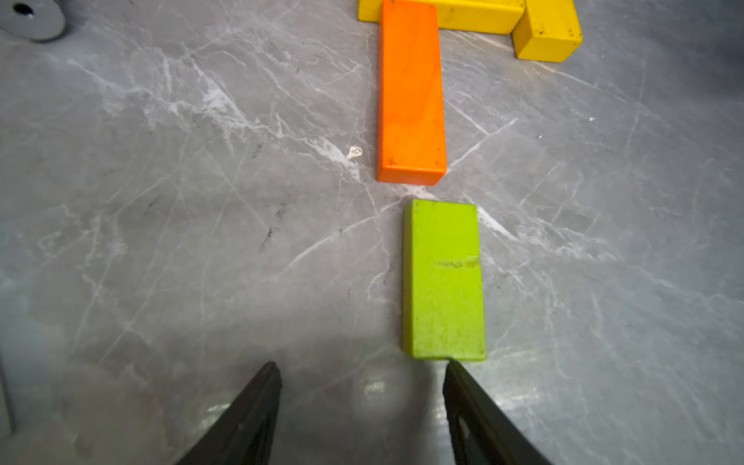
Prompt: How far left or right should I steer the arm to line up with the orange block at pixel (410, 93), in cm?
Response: 2.1cm to the right, more or less.

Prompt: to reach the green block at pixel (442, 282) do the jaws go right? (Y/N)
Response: Y

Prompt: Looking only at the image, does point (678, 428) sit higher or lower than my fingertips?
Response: In the image, point (678, 428) appears lower than the fingertips.

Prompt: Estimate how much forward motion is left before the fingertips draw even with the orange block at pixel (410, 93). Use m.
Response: About 0.071m, forward only.

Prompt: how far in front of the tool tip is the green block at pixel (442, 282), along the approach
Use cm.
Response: 1.9cm in the pointing direction.

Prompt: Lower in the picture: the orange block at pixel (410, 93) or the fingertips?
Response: The fingertips are lower in the picture.

